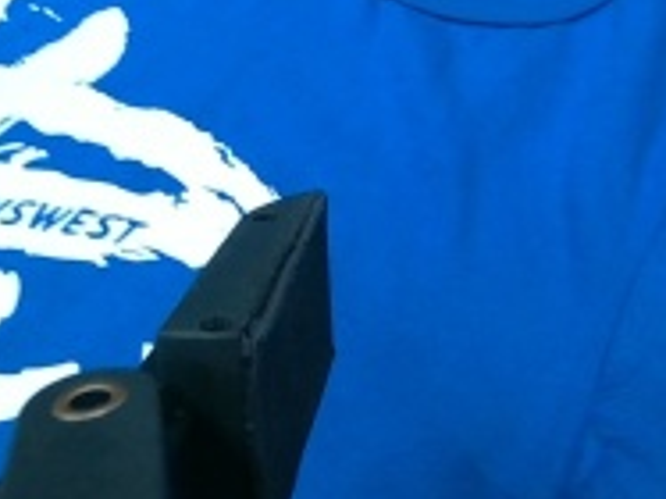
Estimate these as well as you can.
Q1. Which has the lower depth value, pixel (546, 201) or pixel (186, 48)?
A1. Pixel (546, 201)

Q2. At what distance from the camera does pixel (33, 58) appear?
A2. About 217 mm

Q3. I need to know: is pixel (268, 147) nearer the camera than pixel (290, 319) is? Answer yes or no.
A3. No

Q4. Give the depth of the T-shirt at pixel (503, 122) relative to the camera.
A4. About 189 mm

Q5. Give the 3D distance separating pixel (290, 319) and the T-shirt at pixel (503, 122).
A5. About 123 mm

